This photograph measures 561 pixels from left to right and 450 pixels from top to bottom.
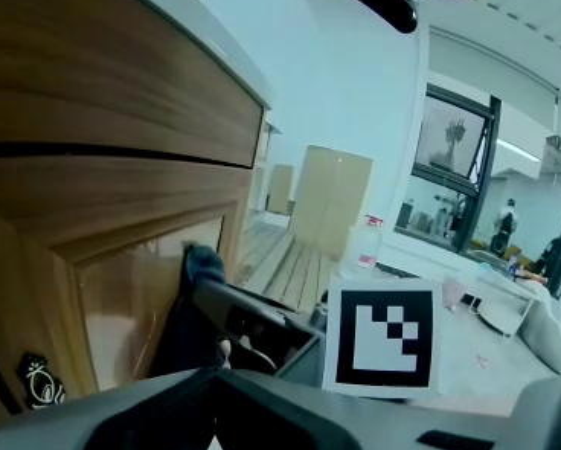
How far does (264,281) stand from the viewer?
105.3 centimetres

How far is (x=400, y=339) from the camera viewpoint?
11.3 cm

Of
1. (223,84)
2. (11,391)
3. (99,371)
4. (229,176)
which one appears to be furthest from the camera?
(229,176)

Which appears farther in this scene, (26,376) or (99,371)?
(99,371)

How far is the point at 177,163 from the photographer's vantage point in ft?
0.434

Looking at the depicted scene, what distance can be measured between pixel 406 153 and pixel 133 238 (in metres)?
2.461

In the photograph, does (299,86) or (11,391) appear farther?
(299,86)

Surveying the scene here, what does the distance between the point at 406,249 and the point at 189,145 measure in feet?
8.045

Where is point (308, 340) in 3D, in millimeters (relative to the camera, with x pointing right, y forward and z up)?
(19, 128, -67)

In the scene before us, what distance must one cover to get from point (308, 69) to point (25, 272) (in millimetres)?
2588

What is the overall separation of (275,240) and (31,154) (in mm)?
1706

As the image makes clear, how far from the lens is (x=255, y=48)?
214.0 cm

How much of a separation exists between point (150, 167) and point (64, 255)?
0.207ft

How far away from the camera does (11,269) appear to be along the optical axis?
4.3 centimetres

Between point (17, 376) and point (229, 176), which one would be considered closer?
point (17, 376)

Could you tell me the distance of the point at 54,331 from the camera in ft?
0.202

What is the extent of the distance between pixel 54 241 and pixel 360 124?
2.429 meters

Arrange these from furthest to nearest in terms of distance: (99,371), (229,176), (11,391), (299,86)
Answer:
(299,86) > (229,176) > (99,371) > (11,391)

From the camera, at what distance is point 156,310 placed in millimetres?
154

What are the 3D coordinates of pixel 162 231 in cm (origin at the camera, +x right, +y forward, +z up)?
(-7.6, 13.7, -0.3)

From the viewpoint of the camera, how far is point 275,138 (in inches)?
84.28

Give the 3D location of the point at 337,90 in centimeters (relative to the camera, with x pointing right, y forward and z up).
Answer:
(57.7, 211.6, 124.6)

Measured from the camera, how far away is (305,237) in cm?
230.6
